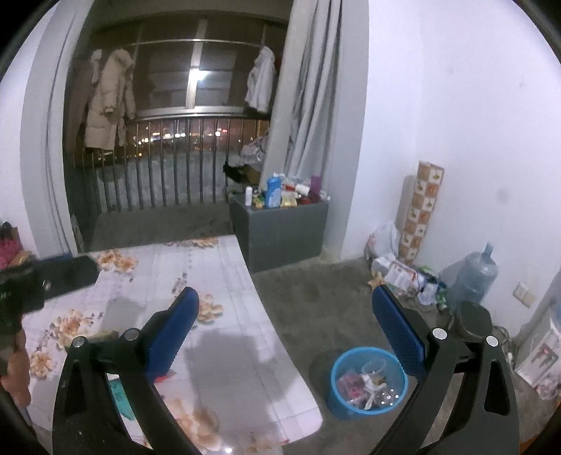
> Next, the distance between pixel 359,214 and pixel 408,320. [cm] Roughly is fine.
140 cm
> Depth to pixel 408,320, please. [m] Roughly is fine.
0.07 m
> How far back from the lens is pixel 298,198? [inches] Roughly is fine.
51 in
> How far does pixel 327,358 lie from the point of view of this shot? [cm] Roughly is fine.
77 cm
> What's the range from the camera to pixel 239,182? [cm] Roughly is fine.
190 cm
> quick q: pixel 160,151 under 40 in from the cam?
no
